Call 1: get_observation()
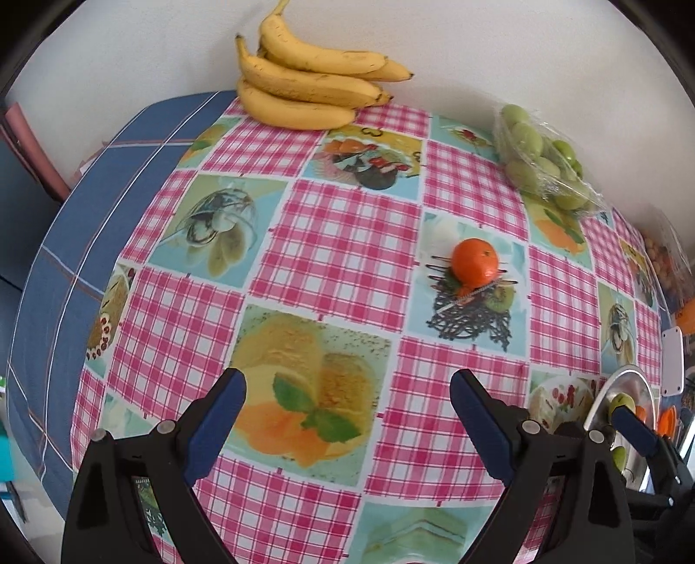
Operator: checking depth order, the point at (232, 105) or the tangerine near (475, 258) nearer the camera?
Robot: tangerine near (475, 258)
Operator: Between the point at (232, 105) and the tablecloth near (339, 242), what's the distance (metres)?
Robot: 0.311
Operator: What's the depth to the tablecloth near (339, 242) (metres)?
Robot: 0.221
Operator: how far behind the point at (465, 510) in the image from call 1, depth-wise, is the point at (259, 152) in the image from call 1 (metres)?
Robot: 0.112
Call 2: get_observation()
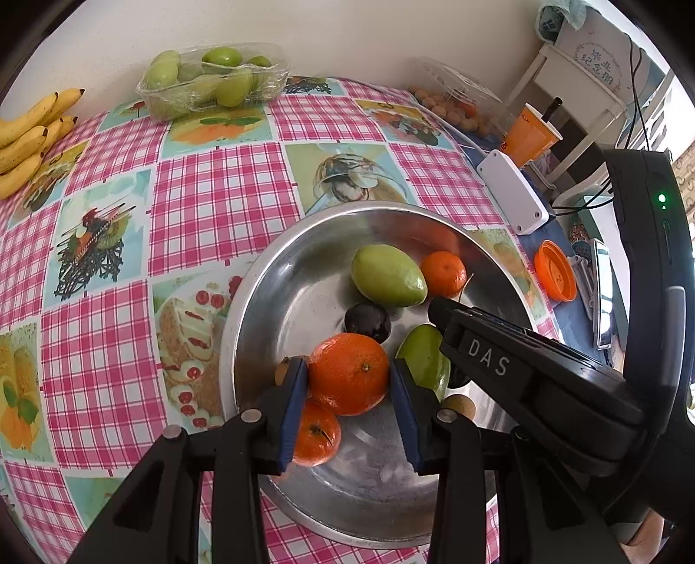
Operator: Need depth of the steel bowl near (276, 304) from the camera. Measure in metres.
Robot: 0.158
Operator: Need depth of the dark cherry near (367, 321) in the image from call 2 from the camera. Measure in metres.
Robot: 0.160
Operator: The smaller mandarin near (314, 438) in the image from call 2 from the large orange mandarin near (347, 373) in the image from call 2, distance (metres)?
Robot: 0.042
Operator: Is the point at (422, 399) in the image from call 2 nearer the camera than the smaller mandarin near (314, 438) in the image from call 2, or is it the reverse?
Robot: point at (422, 399) in the image from call 2
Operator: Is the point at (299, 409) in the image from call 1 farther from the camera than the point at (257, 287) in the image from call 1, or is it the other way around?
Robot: point at (257, 287) in the image from call 1
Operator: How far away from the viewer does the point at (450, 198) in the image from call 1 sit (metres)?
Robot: 0.243
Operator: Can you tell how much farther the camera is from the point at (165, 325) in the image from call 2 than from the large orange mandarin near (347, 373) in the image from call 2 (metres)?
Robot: 0.035
